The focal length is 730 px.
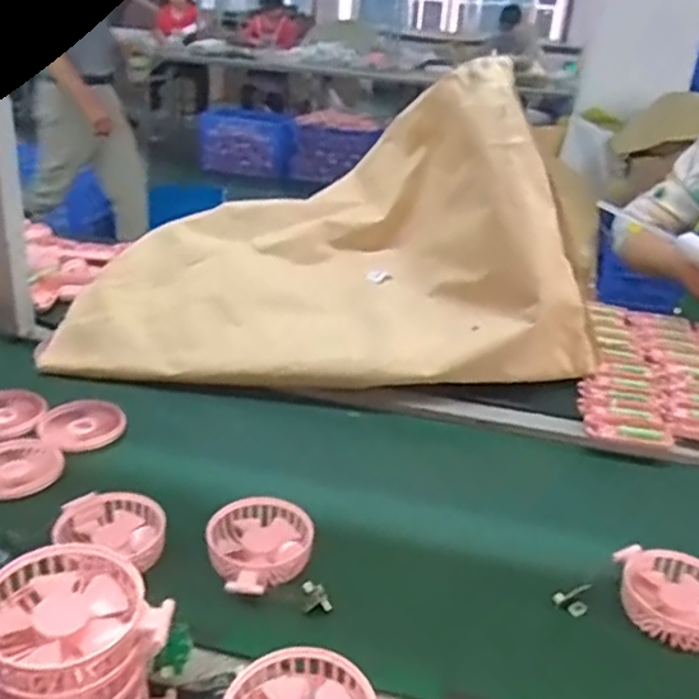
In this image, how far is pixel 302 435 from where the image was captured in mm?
844

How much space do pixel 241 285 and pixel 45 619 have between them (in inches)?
25.82

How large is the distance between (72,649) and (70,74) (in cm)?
260.8

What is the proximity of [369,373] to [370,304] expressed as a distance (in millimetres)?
111

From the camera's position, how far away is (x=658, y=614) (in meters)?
0.582

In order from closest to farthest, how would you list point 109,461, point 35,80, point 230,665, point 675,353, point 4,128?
point 230,665 < point 109,461 < point 4,128 < point 675,353 < point 35,80

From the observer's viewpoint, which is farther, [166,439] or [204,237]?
[204,237]

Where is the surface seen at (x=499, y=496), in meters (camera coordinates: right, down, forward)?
(0.160, 0.158, 0.786)

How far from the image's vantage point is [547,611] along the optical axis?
2.031 feet

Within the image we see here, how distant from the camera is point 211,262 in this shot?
105.4 cm

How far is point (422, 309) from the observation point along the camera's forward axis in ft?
3.118

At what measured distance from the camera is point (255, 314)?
0.991m

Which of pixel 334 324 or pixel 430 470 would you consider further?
pixel 334 324

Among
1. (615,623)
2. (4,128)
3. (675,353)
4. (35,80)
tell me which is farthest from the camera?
(35,80)

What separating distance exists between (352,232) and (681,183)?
0.652 meters

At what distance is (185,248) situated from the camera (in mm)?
1058

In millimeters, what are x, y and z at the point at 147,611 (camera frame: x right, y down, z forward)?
(-118, 153, 429)

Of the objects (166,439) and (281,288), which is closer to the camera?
(166,439)

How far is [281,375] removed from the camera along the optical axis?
2.989 feet

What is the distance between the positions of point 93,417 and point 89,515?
0.181 meters

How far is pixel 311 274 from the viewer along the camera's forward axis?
104.1cm

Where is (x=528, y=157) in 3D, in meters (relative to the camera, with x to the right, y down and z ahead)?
(0.227, -0.244, 0.932)

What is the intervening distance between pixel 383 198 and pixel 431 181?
72mm
